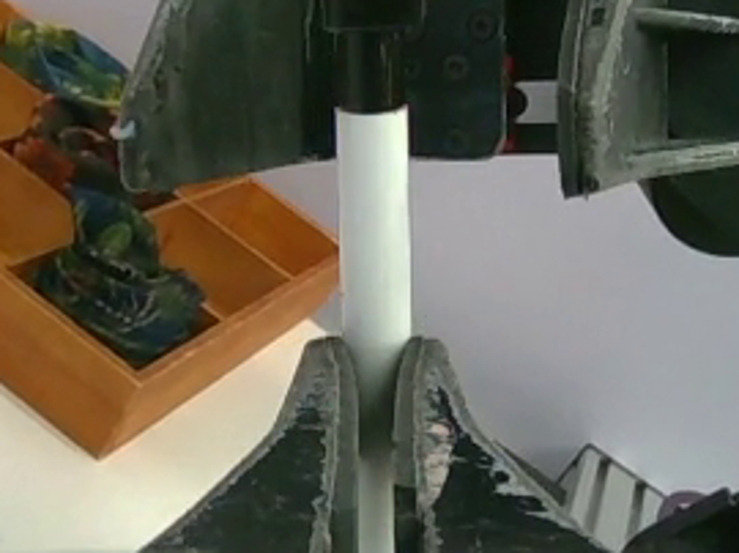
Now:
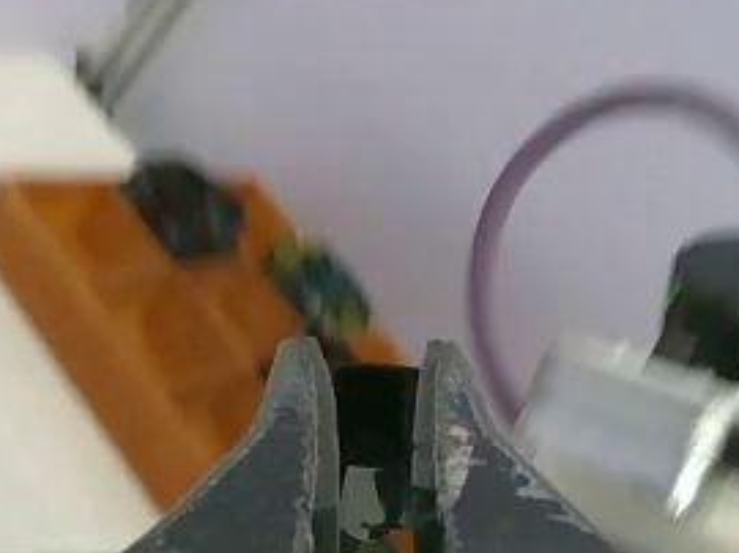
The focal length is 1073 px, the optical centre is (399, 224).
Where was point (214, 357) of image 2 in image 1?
out of view
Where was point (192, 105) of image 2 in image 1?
out of view
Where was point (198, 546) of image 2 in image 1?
on the gripper
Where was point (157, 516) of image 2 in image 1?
out of view
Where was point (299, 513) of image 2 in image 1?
on the gripper
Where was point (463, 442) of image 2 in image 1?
on the gripper
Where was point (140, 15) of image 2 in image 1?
out of view
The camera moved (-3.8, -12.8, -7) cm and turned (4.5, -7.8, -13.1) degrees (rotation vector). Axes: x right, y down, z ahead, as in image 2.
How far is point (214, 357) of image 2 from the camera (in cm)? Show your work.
In image 1: out of view, so can't triangulate
Depth by eye ≈ 68.0 cm
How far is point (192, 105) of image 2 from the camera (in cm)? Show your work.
In image 1: out of view, so can't triangulate
Depth by eye ≈ 93.2 cm
